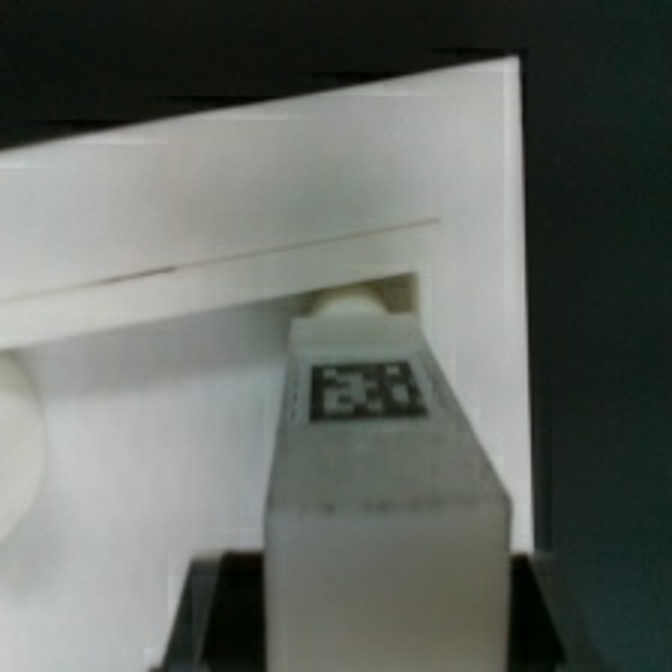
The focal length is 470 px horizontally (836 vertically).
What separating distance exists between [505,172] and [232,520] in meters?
0.101

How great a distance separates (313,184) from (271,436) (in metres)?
0.054

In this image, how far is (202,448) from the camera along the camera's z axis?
5.91 inches

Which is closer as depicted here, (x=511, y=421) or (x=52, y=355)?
(x=511, y=421)

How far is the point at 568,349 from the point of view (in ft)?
0.486

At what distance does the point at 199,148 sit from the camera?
11.4 cm

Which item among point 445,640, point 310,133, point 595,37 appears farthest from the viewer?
point 595,37

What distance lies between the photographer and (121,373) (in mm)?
148

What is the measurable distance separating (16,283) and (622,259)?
16.9 centimetres

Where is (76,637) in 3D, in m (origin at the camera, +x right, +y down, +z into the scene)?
(-0.088, 0.057, 0.157)

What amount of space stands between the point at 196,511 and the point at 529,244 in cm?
11.4

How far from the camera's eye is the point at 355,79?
141 millimetres

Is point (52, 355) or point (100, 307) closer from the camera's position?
point (100, 307)

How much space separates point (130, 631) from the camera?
0.515ft

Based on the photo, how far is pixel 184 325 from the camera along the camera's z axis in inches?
5.75

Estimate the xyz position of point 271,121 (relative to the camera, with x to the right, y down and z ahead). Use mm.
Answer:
(-17, -28, 114)

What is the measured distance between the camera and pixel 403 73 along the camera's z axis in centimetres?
14.0

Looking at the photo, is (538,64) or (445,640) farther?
(538,64)

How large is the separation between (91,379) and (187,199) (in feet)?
0.191

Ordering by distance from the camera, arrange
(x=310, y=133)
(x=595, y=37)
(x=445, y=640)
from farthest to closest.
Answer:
(x=595, y=37), (x=310, y=133), (x=445, y=640)

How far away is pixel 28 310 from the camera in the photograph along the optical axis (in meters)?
0.120

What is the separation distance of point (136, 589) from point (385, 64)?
4.83 inches

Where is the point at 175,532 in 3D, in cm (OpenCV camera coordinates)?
(-5.3, 3.7, 15.3)
